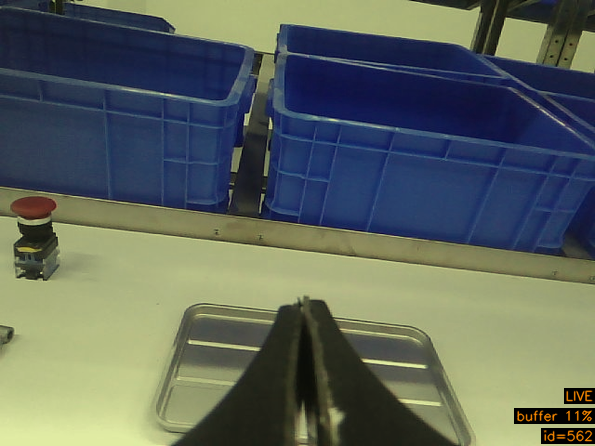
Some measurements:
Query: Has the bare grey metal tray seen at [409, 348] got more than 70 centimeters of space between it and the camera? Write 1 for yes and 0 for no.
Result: 0
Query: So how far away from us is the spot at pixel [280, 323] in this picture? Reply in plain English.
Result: The distance from the camera to the spot at pixel [280, 323] is 10.1 centimeters.
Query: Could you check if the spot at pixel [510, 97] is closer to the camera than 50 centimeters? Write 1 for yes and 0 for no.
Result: 0
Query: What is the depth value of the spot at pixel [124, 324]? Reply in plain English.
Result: The range from the camera to the spot at pixel [124, 324] is 41.5 centimeters.
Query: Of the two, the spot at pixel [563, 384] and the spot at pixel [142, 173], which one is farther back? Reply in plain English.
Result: Between the spot at pixel [563, 384] and the spot at pixel [142, 173], the greater distance from the camera belongs to the spot at pixel [142, 173].
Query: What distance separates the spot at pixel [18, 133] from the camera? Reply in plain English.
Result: The distance from the camera to the spot at pixel [18, 133] comes out to 53.7 centimeters.
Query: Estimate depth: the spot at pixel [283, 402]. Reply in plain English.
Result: Looking through the camera, the spot at pixel [283, 402] is about 7.2 centimeters away.
